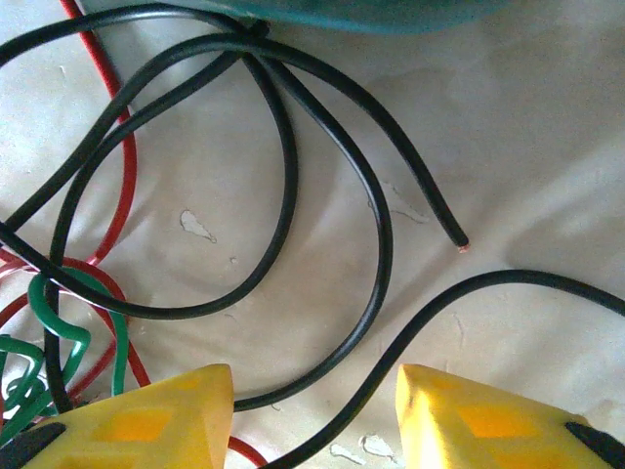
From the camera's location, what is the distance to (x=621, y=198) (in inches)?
3.20

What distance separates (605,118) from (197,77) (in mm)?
90

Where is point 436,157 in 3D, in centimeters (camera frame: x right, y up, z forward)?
(2.8, 1.8, 8.7)

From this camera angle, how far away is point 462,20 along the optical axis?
79 mm

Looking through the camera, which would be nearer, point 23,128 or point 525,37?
point 525,37

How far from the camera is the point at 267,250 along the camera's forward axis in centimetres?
10.1

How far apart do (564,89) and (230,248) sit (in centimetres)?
8.6

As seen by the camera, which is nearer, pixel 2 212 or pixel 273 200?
pixel 273 200

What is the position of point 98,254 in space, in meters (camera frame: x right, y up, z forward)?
(-0.063, -0.005, 0.113)

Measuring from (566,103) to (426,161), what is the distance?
0.030 meters

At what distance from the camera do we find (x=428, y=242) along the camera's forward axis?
0.093 meters

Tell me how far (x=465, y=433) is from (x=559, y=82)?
7.1 cm

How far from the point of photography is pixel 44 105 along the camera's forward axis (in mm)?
106

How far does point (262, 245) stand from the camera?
0.336 ft

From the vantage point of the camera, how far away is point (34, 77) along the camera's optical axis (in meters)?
0.104

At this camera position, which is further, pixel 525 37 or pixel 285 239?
pixel 285 239

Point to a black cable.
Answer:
(391,352)

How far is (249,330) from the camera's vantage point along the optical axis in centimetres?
11.0
